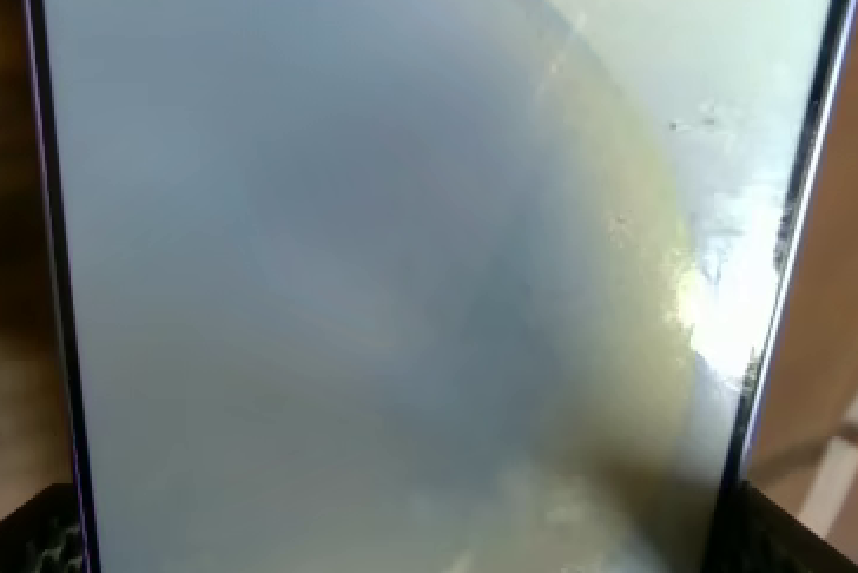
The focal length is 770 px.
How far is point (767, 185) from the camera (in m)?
0.078
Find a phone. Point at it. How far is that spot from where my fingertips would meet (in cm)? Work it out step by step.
Where the fingertips would meet: at (369, 529), depth: about 9.5 cm
Phone: at (439, 60), depth: about 7.4 cm
Forward = object depth - fingertip depth = 7.4 - 9.5 = -2.1 cm
Right of the fingertips: about 0.7 cm
Down from the fingertips: about -5.3 cm
Distance = sqrt(forward^2 + right^2 + down^2) = sqrt((-2.1)^2 + 0.7^2 + (-5.3)^2) = 5.7 cm
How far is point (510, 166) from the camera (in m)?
0.077
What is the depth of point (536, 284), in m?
0.080
